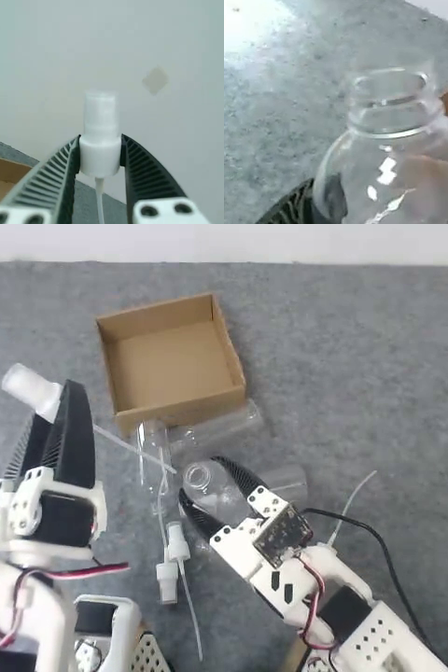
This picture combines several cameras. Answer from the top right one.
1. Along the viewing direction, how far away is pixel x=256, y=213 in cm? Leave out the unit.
30.3
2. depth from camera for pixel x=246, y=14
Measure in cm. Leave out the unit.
55.9
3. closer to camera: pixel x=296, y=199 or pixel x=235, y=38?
pixel x=296, y=199
